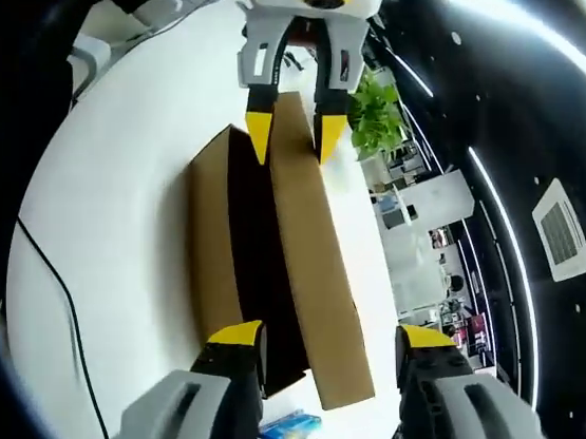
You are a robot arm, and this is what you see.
Input: nearer the camera? the surface at (288, 152) or the lid near (312, 245)
Answer in a sentence.
Output: The lid near (312, 245) sits closer.
Input: What depth would a depth sensor at the camera report for the surface at (486, 304) (m)? Answer in a sentence.
Output: That's 3.141 m.
Input: Tell me the distance between the green plant near (378, 113) and the surface at (470, 341). (Unit: m) Answer in a sentence.
Output: The distance is about 3.309 m.
Input: Distance from the lid near (312, 245) to the box near (211, 255) (m)? Tell me briefly.
Output: roughly 0.125 m
Input: Length of the straight line joining the surface at (419, 241) and the surface at (486, 304) (m)? Tell me briefly.
Output: About 4.290 m, straight-line.
Input: How much distance lies between the surface at (454, 99) and the surface at (437, 111), point to point (m)? Answer in a sentence.
Output: I get 0.926 m.
Input: Looking at this photo, would you say the green plant near (378, 113) is nearer to the camera than the box near (211, 255)? Write 1 for yes and 0 for no.
Output: 0
Input: Is it the case that the surface at (419, 241) is closer to the camera than the surface at (470, 341)? Write 1 for yes and 0 for no.
Output: 1
